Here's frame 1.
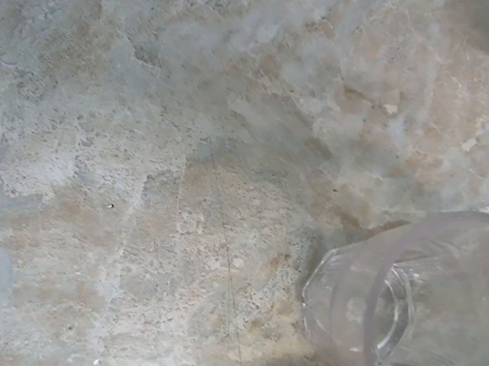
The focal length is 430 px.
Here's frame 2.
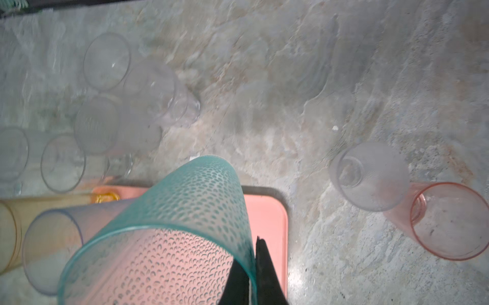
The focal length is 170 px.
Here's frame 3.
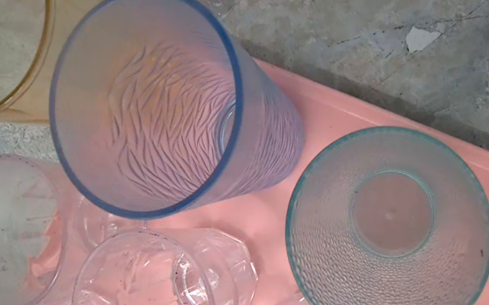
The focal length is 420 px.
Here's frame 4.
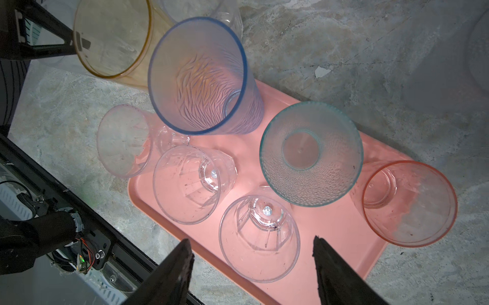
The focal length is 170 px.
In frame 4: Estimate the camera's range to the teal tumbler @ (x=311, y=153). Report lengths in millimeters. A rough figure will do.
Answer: 138 millimeters
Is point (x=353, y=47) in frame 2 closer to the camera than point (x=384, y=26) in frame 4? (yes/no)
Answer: No
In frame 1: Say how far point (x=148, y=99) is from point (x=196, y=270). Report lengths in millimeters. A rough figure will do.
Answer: 87 millimeters
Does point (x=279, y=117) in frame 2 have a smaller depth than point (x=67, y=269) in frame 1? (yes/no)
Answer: No
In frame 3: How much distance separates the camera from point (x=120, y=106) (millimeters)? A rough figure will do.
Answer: 186 millimeters
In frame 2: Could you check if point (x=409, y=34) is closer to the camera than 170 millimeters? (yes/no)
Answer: No
